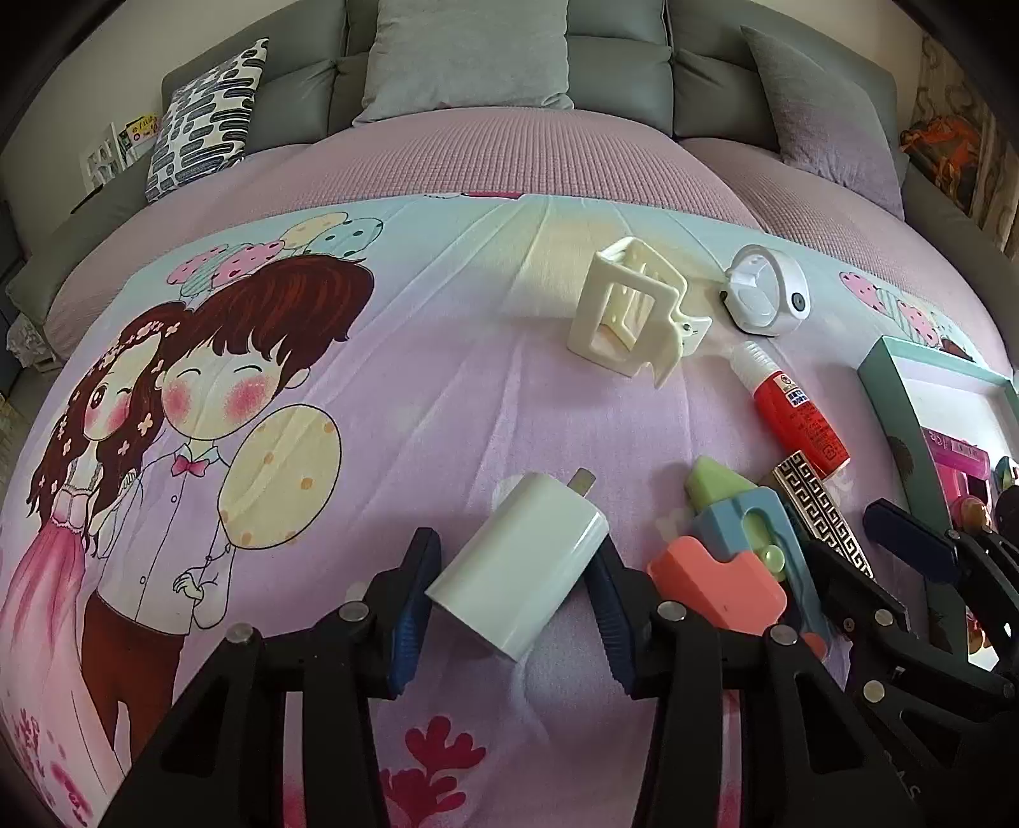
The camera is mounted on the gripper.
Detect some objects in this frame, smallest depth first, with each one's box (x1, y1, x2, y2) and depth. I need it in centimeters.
1. white plastic holder: [567, 237, 712, 389]; 12.5 cm
2. red glue bottle: [730, 341, 850, 478]; 13.1 cm
3. white plastic holder: [723, 245, 811, 337]; 18.5 cm

